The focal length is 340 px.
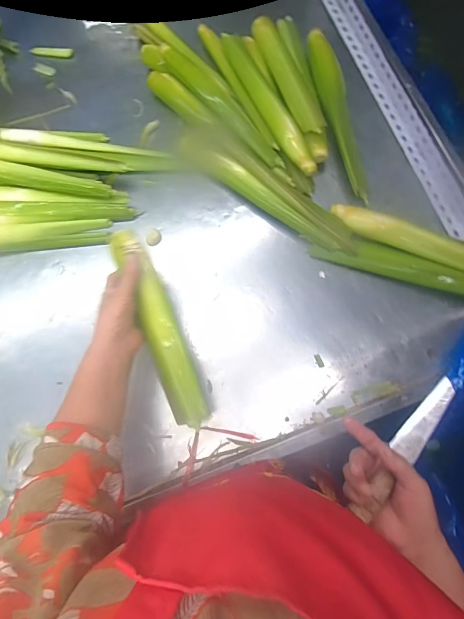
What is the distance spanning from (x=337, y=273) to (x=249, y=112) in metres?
0.316

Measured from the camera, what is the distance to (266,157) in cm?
57.6

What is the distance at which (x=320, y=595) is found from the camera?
18.3cm

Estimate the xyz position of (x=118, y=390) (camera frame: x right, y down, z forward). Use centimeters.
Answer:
(-12.9, 9.2, 38.1)

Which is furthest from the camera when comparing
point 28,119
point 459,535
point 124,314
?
point 28,119

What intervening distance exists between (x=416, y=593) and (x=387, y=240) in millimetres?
444

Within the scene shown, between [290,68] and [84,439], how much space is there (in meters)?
0.666

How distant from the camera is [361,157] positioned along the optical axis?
592mm

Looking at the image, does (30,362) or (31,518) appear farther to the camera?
(30,362)

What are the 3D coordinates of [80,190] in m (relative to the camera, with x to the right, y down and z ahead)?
(-0.241, -0.190, 0.535)

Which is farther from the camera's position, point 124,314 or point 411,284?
point 411,284

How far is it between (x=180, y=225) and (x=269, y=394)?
0.311 metres

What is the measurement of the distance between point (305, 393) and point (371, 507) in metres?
0.172

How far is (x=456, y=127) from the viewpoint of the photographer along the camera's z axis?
0.935 meters

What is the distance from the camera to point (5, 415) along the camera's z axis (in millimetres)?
489

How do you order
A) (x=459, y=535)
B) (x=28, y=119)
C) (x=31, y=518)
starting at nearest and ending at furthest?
1. (x=31, y=518)
2. (x=459, y=535)
3. (x=28, y=119)

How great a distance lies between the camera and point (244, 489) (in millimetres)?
275

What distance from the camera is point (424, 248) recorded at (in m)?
0.517

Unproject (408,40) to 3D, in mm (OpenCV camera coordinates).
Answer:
(483, -735, 917)

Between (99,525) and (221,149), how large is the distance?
0.560 metres

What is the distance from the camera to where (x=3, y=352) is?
515 mm

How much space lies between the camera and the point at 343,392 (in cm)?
50.1

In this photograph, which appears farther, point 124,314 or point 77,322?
point 77,322
